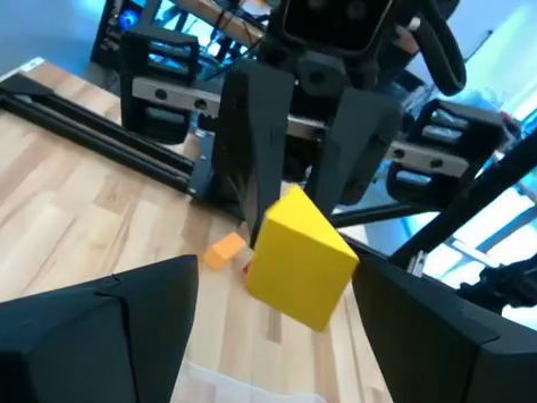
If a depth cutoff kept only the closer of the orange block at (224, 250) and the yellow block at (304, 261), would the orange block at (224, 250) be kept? No.
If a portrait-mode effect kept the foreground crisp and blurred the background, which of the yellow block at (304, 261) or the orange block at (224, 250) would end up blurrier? The orange block.
